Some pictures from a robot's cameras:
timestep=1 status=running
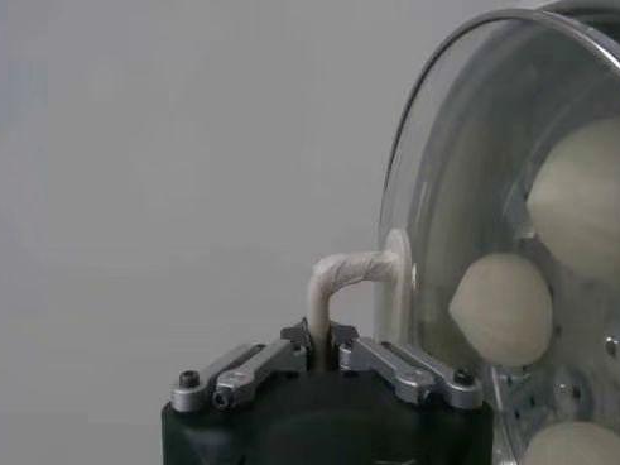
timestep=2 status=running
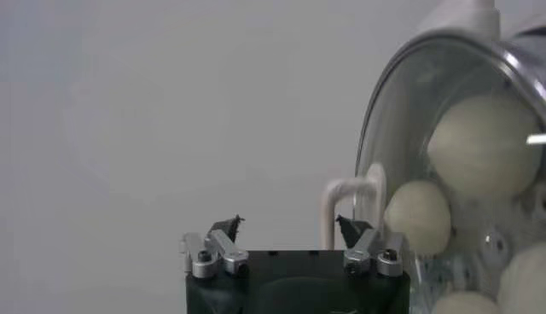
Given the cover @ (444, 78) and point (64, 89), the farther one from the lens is point (64, 89).
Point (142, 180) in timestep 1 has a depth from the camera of 47.5 cm.
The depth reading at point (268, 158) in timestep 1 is 48.6 cm.
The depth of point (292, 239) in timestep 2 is 52.0 cm.
